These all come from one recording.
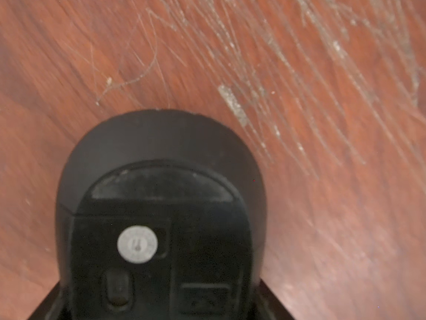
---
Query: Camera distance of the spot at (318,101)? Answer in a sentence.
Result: The spot at (318,101) sits about 3.9 inches away.
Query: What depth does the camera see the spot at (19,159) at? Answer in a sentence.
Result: The camera is 3.5 inches from the spot at (19,159).
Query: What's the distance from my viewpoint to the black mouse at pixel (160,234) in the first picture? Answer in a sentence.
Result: It's about 2.5 inches away.
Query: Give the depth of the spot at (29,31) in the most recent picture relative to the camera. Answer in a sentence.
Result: It's about 3.2 inches away.
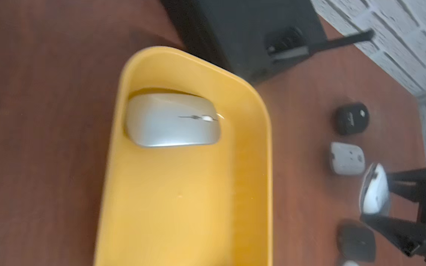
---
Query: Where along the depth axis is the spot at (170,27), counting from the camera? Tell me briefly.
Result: Around 13.6 inches.
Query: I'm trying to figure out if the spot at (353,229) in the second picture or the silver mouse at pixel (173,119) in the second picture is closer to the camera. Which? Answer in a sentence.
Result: The silver mouse at pixel (173,119) in the second picture sits closer.
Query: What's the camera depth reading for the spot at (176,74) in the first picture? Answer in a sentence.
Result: It's roughly 3.6 inches from the lens.
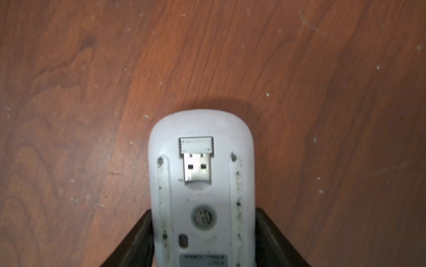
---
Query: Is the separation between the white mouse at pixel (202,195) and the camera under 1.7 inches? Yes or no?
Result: no
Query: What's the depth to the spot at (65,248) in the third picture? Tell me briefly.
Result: Somewhere near 3.9 inches.
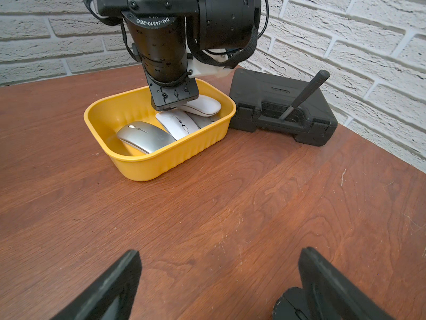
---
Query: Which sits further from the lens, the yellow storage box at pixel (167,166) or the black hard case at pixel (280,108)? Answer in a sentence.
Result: It would be the black hard case.
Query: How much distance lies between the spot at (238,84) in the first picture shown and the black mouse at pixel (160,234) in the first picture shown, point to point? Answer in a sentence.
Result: The distance is about 2.3 inches.
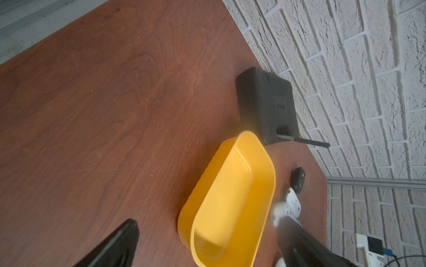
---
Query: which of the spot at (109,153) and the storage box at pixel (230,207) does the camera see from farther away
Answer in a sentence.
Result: The storage box at pixel (230,207) is further.
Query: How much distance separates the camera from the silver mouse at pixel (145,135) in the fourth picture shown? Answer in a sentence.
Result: I'd say 12.8 inches.
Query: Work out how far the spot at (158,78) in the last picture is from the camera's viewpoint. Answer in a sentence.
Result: It's roughly 10.7 inches from the lens.
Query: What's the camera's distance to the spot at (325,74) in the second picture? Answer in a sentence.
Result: It's roughly 20.1 inches from the lens.
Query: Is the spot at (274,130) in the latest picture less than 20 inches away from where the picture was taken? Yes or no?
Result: yes
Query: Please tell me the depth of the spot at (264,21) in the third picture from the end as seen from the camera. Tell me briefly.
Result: Estimated at 3.6 inches.
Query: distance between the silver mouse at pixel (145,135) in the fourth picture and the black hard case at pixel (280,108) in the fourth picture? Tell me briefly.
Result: 11.2 inches
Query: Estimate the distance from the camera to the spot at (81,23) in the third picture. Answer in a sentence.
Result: The depth is 3.4 inches.
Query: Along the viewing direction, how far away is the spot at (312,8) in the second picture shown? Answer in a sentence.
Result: I'd estimate 16.9 inches.
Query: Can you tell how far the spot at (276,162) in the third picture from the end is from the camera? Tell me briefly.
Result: Estimated at 3.9 inches.
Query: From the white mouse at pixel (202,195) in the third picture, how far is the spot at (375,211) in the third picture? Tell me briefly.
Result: approx 4.7 inches
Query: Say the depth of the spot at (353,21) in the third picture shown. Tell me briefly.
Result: Depth: 3.7 inches.
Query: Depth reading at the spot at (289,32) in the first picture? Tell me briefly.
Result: 3.7 inches from the camera.
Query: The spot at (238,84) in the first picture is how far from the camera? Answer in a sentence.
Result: That's 3.7 inches.
